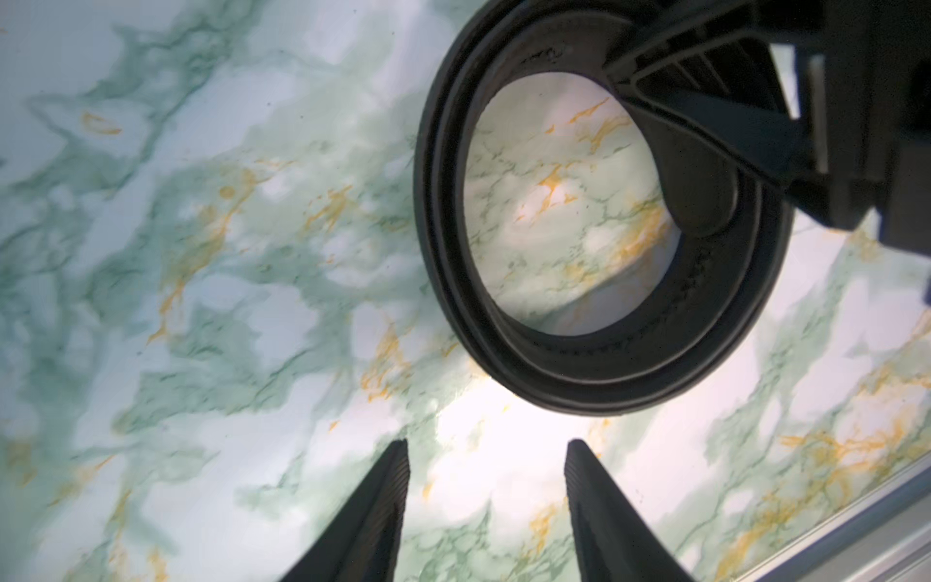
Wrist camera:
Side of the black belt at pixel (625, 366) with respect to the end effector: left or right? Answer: Right.
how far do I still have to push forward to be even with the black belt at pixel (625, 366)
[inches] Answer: Around 1.5in.
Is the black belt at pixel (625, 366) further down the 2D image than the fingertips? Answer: No.
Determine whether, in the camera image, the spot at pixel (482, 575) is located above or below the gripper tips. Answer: Below.
